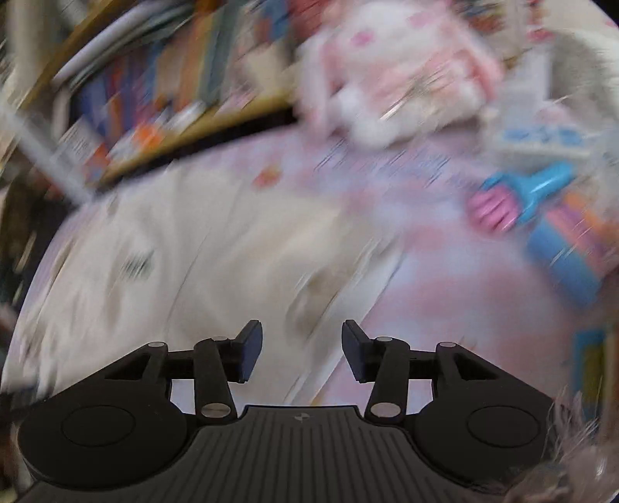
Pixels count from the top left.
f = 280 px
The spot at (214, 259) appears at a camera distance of 27.1 cm.
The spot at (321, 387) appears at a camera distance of 17.0 cm.
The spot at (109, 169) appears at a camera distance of 48.4 cm.
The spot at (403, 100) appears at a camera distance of 20.8 cm.
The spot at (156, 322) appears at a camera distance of 25.4 cm.
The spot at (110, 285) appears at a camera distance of 32.3 cm.
